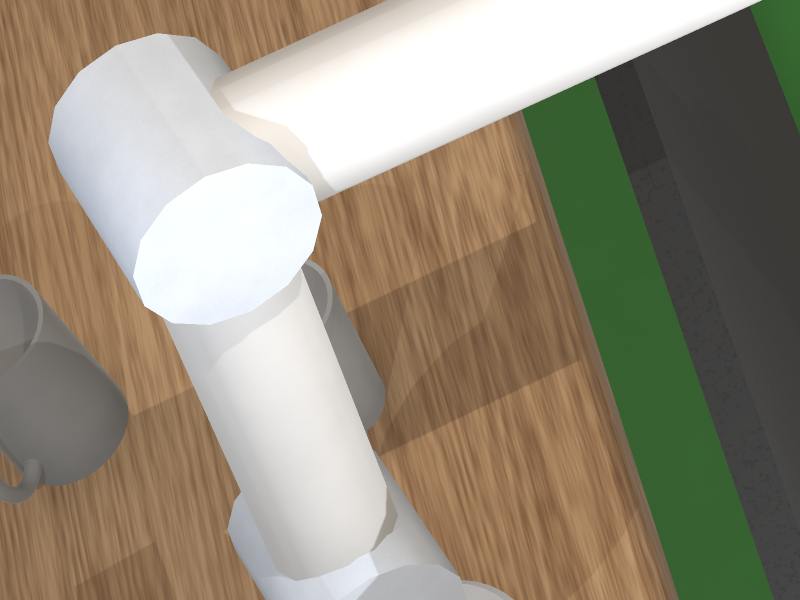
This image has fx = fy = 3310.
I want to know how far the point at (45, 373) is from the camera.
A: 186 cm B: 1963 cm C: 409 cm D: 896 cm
A
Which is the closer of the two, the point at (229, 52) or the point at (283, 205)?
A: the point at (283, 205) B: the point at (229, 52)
A
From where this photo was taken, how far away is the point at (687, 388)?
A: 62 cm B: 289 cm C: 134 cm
B
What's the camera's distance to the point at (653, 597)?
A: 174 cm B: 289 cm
A
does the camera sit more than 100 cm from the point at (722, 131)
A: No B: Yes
B
